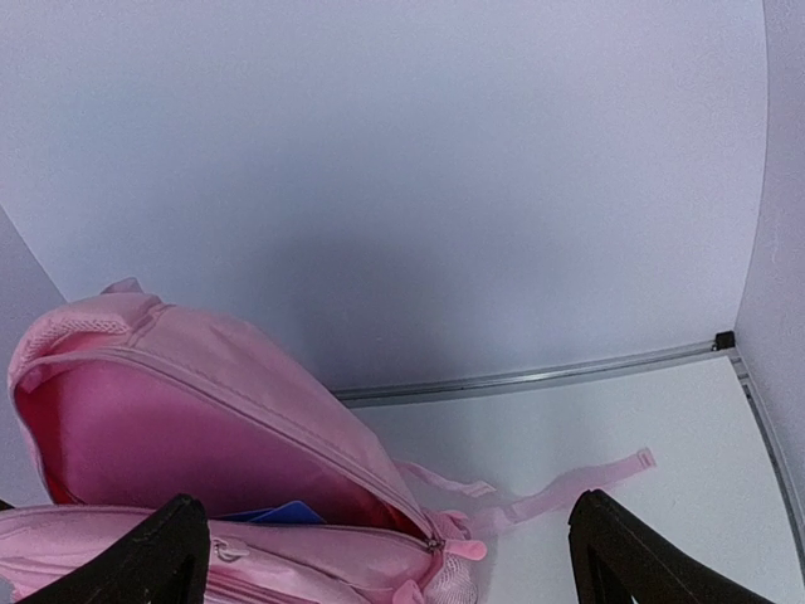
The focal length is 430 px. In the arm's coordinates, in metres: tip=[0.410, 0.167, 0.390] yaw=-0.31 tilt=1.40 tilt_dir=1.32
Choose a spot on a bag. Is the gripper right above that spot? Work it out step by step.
Bag: at (146, 399)
Going straight down, the gripper lands: below the picture
Gap right in the picture ≈ -0.172 m
Gap up in the picture ≈ 0.105 m
Picture right, in the arm's axes = (cos(yaw), sin(yaw)) = (cos(-0.31), sin(-0.31)) = (0.952, -0.305)
Picture up, in the arm's axes = (-sin(yaw), cos(yaw)) = (0.305, 0.952)
Move = gap right × picture right + gap up × picture up = -0.172 × (0.952, -0.305) + 0.105 × (0.305, 0.952) = (-0.132, 0.152) m
Target = tip + move = (0.410, 0.167) + (-0.132, 0.152) = (0.278, 0.319) m
Length of the move = √((-0.132)² + 0.152²) = 0.201 m
Lined up (within 0.02 m)? 0.201 ≥ 0.02, so no
